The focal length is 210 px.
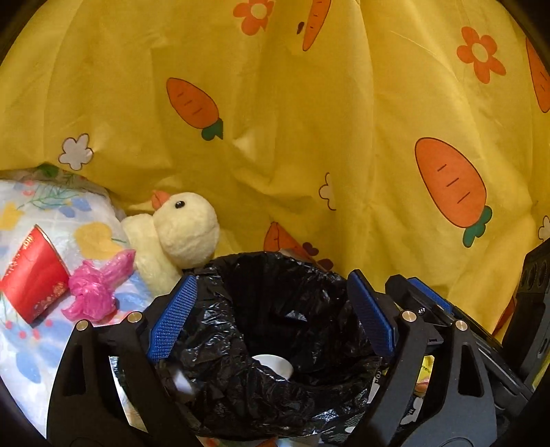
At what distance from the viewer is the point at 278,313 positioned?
31.3cm

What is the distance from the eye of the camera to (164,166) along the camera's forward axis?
405 millimetres

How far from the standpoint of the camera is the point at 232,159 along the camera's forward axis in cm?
39.6

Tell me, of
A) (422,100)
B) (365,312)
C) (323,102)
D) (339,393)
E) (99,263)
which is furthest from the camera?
(323,102)

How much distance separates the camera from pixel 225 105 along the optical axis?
0.318 metres

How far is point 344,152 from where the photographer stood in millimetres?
264

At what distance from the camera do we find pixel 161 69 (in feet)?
0.902

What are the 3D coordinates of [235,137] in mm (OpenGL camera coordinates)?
(-64, 144, -347)

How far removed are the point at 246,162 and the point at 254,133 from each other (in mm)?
58

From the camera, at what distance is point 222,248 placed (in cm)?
48.4

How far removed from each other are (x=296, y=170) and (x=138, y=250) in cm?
31.1

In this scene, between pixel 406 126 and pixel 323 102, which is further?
pixel 323 102

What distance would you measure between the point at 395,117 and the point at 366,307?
0.790 ft

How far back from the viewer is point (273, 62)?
28.8 cm

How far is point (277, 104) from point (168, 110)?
0.713 feet

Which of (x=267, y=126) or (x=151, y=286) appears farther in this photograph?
(x=267, y=126)

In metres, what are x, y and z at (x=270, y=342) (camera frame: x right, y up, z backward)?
(-0.003, -0.208, -0.312)

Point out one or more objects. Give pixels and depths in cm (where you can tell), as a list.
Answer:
- black bag [303,275]: 31.5 cm
- yellow plush duck [186,230]: 32.1 cm
- pink crumpled wrapper [93,292]
- white cup [273,364]
- yellow carrot-print cloth [309,138]: 32.2 cm
